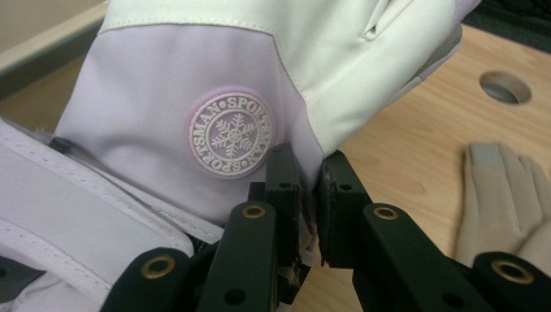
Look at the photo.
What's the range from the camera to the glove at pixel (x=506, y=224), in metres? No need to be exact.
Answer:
0.21 m
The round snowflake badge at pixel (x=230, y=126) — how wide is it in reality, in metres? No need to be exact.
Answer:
0.03 m
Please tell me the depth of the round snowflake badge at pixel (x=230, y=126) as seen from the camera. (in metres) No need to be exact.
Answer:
0.09 m
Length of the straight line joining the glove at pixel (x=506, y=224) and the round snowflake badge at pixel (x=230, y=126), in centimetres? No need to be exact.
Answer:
23 cm
